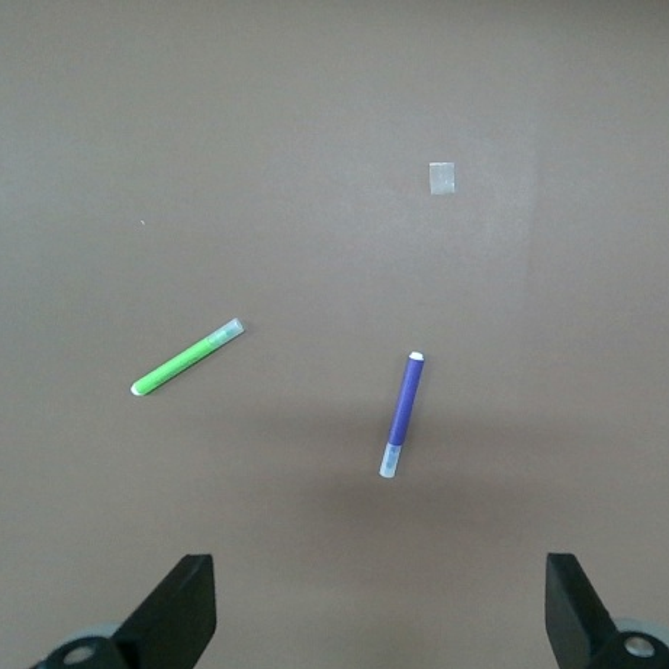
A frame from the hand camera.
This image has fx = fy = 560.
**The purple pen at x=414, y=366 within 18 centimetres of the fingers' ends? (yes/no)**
No.

